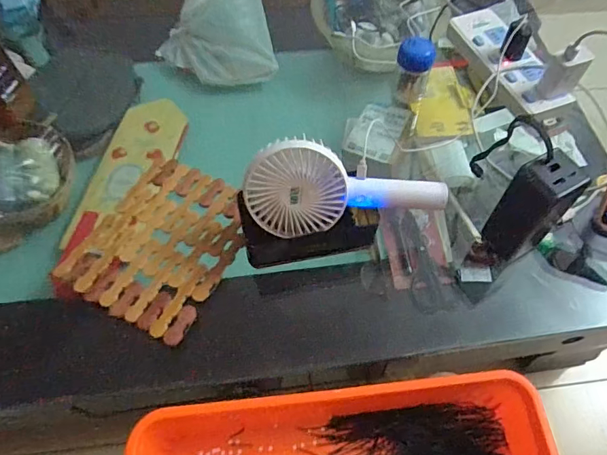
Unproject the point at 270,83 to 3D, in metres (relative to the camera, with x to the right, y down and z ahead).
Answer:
(-0.065, -0.287, 0.922)

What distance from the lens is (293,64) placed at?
0.94 m

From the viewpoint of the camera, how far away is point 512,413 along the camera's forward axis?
0.37 m

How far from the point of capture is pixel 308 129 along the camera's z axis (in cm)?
89.0

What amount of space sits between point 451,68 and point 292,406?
76.2 cm

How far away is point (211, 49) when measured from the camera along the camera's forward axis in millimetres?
923

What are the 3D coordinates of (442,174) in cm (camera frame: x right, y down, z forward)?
(24.1, -9.3, 78.4)

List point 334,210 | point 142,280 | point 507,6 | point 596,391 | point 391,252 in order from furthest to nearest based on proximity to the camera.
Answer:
point 596,391, point 507,6, point 391,252, point 142,280, point 334,210

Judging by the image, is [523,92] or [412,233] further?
[412,233]

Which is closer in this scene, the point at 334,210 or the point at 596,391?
the point at 334,210

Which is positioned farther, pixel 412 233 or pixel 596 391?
pixel 596 391

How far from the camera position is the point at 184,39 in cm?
96.4

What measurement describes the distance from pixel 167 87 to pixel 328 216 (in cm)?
58.5

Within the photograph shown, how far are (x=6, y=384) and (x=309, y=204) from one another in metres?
0.57

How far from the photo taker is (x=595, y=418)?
117.0 cm

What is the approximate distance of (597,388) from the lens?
117.1cm

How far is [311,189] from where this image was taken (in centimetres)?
45.3

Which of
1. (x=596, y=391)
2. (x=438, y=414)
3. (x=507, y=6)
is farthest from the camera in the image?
(x=596, y=391)

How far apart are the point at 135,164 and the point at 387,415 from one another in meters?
0.61

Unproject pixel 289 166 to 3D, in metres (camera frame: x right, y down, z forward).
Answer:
(-0.013, -0.059, 0.441)

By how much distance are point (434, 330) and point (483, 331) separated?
0.247 ft

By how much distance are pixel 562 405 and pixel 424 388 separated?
1.10 m

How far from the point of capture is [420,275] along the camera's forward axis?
69.2cm
